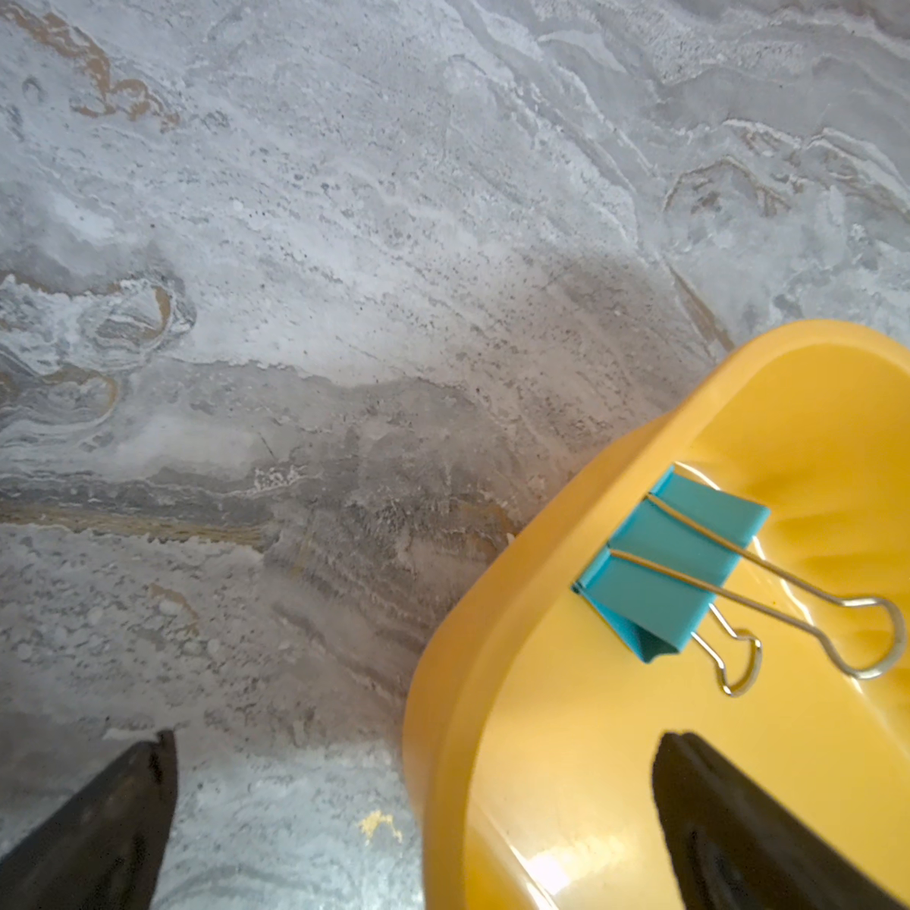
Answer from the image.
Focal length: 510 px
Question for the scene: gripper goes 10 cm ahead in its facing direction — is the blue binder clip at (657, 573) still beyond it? no
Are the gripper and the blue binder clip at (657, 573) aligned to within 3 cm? no
